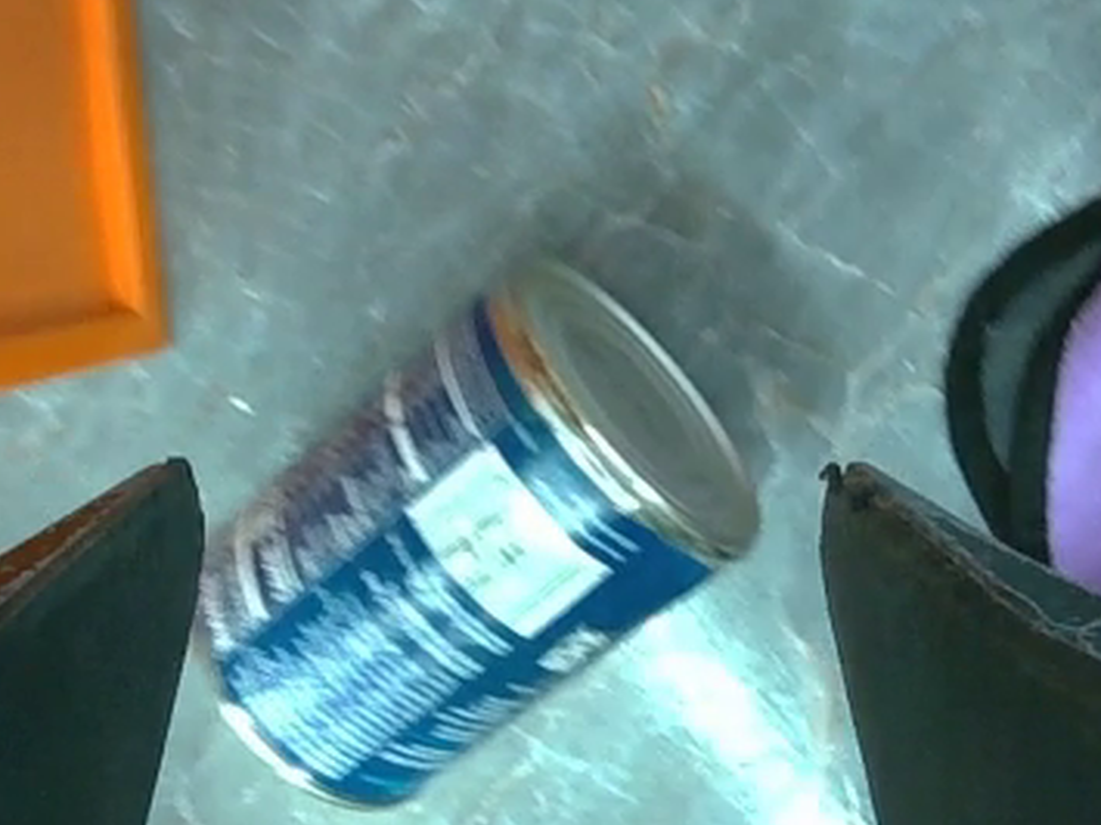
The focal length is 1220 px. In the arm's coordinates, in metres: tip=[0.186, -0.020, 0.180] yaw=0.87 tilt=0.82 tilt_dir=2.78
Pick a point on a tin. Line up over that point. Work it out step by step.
Tin: pixel (538, 482)
Spot straight below the gripper: (733, 355)
Error right in the image ≈ -0.024 m
Error up in the image ≈ -0.016 m
Image right, in the arm's axes = (cos(yaw), sin(yaw)) = (cos(0.87), sin(0.87)) = (0.645, 0.764)
Image up, in the arm's axes = (-sin(yaw), cos(yaw)) = (-0.764, 0.645)
Move = error right × image right + error up × image up = -0.024 × (0.645, 0.764) + (-0.016) × (-0.764, 0.645) = (-0.003, -0.029) m
Target = tip + move = (0.186, -0.020) + (-0.003, -0.029) = (0.183, -0.049) m
Length of the move = √((-0.003)² + (-0.029)²) = 0.029 m
Lined up already (within 0.02 m)? 0.029 ≥ 0.02, so no
